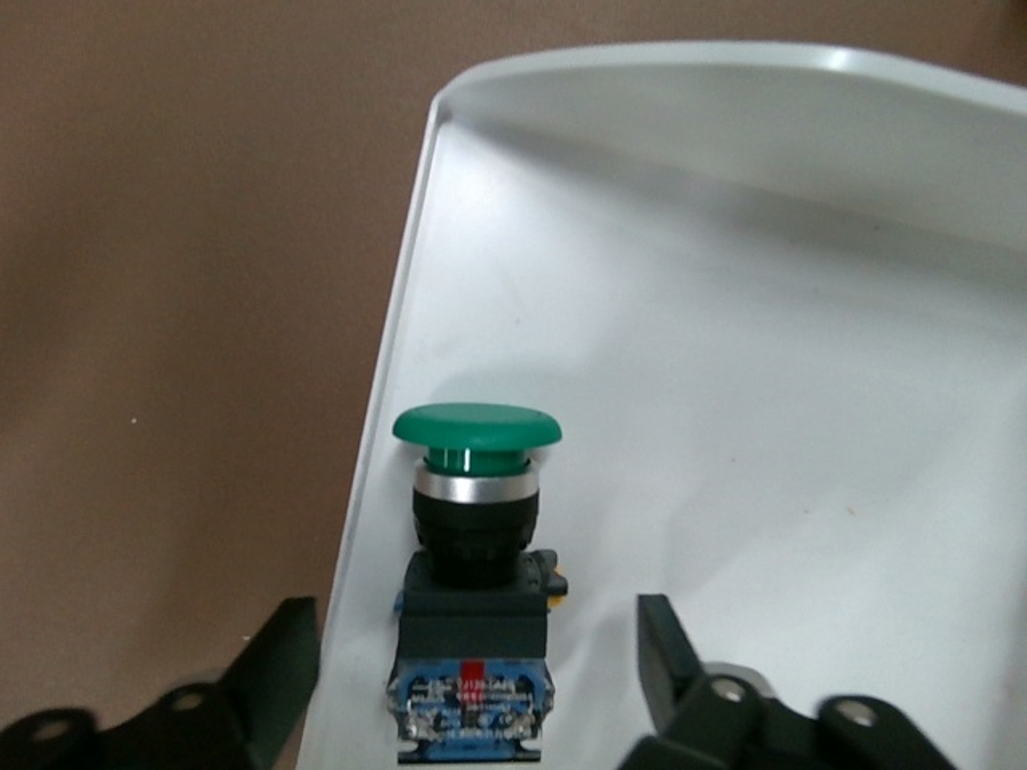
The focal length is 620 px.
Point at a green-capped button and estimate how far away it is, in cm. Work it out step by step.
Location: (472, 440)
Endpoints: (403, 439), (559, 439)
Apparent size = 559 - 403 = 156 px
Actual size: about 3.4 cm
Depth = focal length * actual size / apparent size = 620 * 3.4 / 156 = 13.5 cm
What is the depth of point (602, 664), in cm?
17.2
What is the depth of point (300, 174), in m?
0.237
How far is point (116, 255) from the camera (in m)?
0.233
